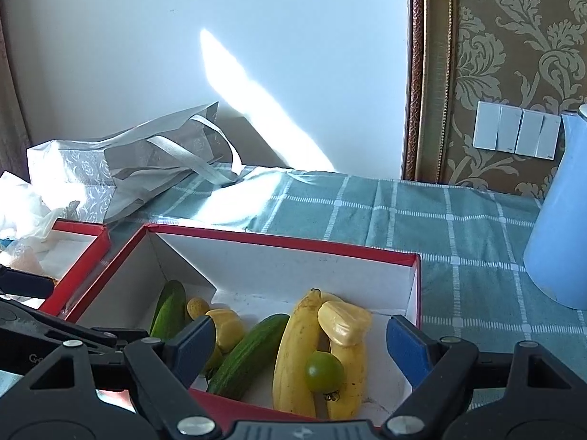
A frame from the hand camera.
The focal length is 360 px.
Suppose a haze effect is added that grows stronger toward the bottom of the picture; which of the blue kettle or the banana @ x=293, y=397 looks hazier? the banana
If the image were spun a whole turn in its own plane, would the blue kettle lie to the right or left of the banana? right
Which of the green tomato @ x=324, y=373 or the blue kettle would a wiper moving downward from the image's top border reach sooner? the blue kettle
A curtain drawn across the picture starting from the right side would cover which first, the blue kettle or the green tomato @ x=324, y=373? the blue kettle
